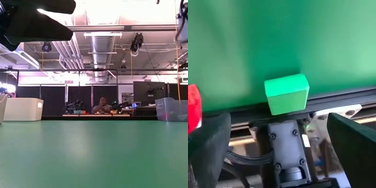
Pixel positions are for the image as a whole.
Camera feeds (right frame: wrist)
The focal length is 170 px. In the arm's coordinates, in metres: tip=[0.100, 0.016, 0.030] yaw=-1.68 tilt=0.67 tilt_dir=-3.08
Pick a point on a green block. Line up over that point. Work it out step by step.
Green block: pixel (286, 93)
Where the gripper would land: (273, 65)
Gap right in the image ≈ 0.009 m
Gap up in the image ≈ -0.015 m
Image right, in the arm's axes = (cos(yaw), sin(yaw)) = (cos(-1.68), sin(-1.68)) = (-0.109, -0.994)
Image up, in the arm's axes = (-sin(yaw), cos(yaw)) = (0.994, -0.109)
Move = gap right × image right + gap up × image up = 0.009 × (-0.109, -0.994) + (-0.015) × (0.994, -0.109) = (-0.016, -0.007) m
New position = tip + move = (0.100, 0.016) + (-0.016, -0.007) = (0.084, 0.009) m
Distance to move = √((-0.016)² + (-0.007)²) = 0.017 m
Lined up before moving (within 0.02 m)? 0.017 < 0.02, so yes
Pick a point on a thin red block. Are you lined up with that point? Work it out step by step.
Thin red block: pixel (190, 103)
Where the gripper would land: (273, 65)
Gap right in the image ≈ -0.073 m
Gap up in the image ≈ -0.024 m
Image right, in the arm's axes = (cos(yaw), sin(yaw)) = (cos(-1.68), sin(-1.68)) = (-0.109, -0.994)
Image up, in the arm's axes = (-sin(yaw), cos(yaw)) = (0.994, -0.109)
Move = gap right × image right + gap up × image up = -0.073 × (-0.109, -0.994) + (-0.024) × (0.994, -0.109) = (-0.016, 0.075) m
New position = tip + move = (0.100, 0.016) + (-0.016, 0.075) = (0.084, 0.091) m
Distance to move = √((-0.016)² + 0.075²) = 0.077 m
Lined up (within 0.02 m)? 0.077 ≥ 0.02, so no
